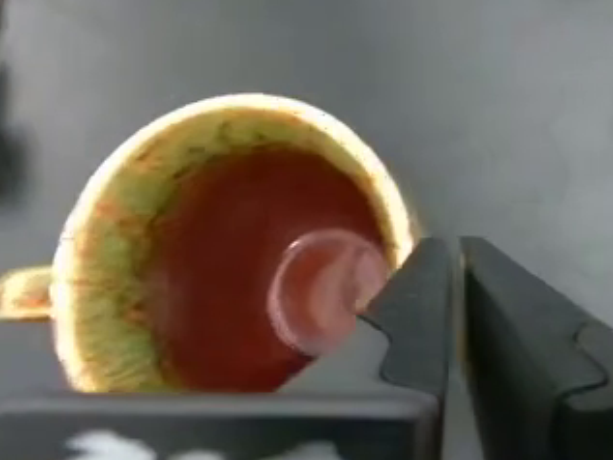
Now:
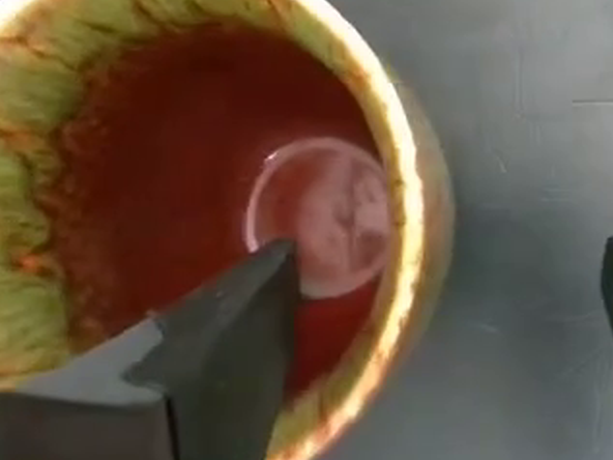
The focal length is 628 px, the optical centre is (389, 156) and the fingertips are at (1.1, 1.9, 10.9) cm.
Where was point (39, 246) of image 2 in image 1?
[137, 304]
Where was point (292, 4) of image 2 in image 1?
[325, 133]
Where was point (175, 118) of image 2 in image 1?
[229, 213]
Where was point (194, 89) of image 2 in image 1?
[245, 192]
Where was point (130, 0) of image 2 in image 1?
[218, 132]
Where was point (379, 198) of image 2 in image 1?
[374, 276]
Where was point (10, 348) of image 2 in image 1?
[124, 372]
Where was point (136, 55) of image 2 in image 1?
[211, 168]
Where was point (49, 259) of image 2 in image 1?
[143, 314]
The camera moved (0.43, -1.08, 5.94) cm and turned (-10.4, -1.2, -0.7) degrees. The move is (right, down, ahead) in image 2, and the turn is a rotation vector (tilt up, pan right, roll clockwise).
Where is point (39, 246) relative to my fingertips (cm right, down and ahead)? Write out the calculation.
In image 1: (137, 304)
Lens distortion: small
Corrected for the turn = (137, 304) rotated by (10.4, 1.2, 0.7) degrees = (157, 184)
Disparity in x = 157 − 39 = 118 px
Pixels from centre = 157 − 389 = -232 px
Depth = (focal length × move right − pixels from centre × move ahead) ÷ disparity = (628 × 0.43 − (-232) × 5.94) ÷ 118 = (270.04 − (-1378.08)) ÷ 118 = 1648.12 ÷ 118 = 14.0 cm
Right of the camera = (x − centre x) × depth ÷ focal length = (39 − 389) × 14.0 ÷ 628 = -7.8 cm
Down from the camera = (y − centre y) × depth ÷ focal length = (246 − 156) × 14.0 ÷ 628 = 2.0 cm
From the fingertips = (right, down, depth) − fingertips = (-7.8, 2.0, 14.0) − (1.1, 1.9, 10.9) = (-8.9, 0.1, 3.1) cm
Would closing now pinch that exact spot? no
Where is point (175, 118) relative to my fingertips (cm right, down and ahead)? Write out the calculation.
In image 1: (229, 213)
Lens distortion: small
Corrected for the turn = (229, 213) rotated by (10.4, 1.2, 0.7) degrees = (243, 97)
Disparity in x = 243 − 175 = 68 px
Pixels from centre = 243 − 389 = -146 px
Depth = (focal length × move right − pixels from centre × move ahead) ÷ disparity = (628 × 0.43 − (-146) × 5.94) ÷ 68 = (270.04 − (-867.24)) ÷ 68 = 1137.28 ÷ 68 = 16.7 cm
Right of the camera = (x − centre x) × depth ÷ focal length = (175 − 389) × 16.7 ÷ 628 = -5.7 cm
Down from the camera = (y − centre y) × depth ÷ focal length = (118 − 156) × 16.7 ÷ 628 = -1.0 cm
From the fingertips = (right, down, depth) − fingertips = (-5.7, -1.0, 16.7) − (1.1, 1.9, 10.9) = (-6.8, -2.9, 5.8) cm
Would closing now pinch that exact spot? no
